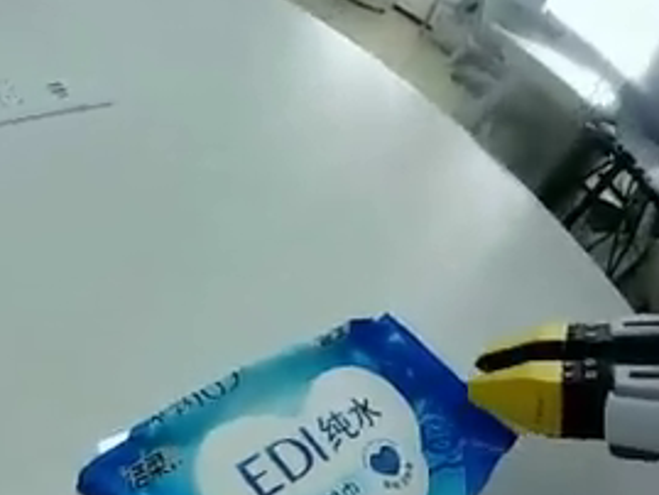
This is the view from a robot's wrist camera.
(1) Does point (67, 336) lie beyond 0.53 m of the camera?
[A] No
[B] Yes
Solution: [A] No
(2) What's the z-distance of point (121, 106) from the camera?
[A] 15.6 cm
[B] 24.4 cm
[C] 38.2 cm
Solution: [C] 38.2 cm
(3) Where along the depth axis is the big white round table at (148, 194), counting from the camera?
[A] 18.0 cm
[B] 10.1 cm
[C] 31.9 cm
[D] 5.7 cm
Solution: [C] 31.9 cm
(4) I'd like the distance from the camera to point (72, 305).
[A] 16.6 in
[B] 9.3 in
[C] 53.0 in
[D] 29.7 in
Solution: [B] 9.3 in
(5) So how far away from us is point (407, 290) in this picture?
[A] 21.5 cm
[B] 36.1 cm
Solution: [B] 36.1 cm
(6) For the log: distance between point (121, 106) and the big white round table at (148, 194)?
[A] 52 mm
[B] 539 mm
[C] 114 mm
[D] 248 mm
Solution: [C] 114 mm
